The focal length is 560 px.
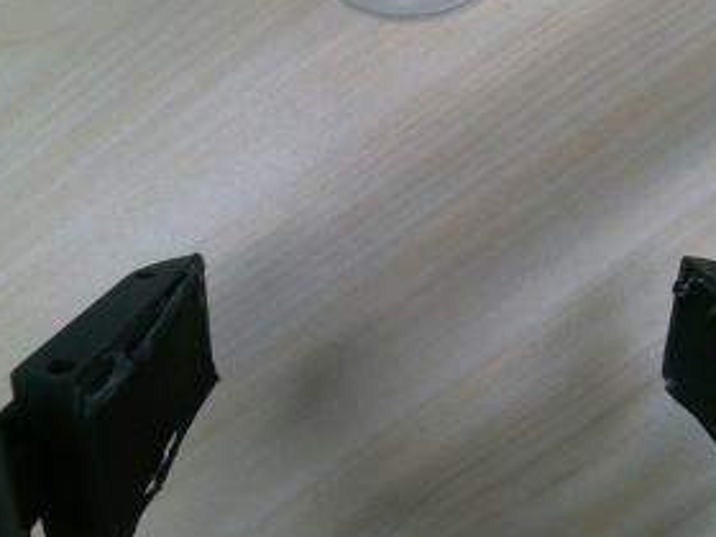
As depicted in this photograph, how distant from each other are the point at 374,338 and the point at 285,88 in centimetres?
6.4

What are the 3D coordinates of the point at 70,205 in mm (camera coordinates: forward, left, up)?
(137, 69, 15)

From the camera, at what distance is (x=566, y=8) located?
0.128 metres

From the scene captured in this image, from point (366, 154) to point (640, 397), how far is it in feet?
0.258

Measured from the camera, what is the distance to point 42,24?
149 millimetres

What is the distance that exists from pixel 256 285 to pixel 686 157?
0.326ft

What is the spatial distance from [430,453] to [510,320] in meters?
0.032

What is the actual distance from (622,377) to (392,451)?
0.163 feet

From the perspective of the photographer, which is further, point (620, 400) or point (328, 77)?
point (328, 77)

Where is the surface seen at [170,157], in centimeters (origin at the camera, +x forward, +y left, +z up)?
(13.6, 4.5, 2.7)

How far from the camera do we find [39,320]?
13.3cm

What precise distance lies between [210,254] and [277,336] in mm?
25

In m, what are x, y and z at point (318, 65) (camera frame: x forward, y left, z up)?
(0.135, 0.009, 0.050)

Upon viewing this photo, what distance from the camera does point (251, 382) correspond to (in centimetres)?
12.3

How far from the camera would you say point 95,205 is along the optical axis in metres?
0.136

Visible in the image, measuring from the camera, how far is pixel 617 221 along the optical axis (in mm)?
117

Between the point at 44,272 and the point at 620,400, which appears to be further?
the point at 44,272

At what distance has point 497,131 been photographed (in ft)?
0.410

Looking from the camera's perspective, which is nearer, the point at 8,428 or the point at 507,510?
the point at 8,428

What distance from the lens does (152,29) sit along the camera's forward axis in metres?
0.144

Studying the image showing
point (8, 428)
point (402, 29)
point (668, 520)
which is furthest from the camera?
point (402, 29)

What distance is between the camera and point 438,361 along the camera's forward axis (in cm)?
11.7

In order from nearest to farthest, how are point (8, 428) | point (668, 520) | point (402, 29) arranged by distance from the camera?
point (8, 428), point (668, 520), point (402, 29)
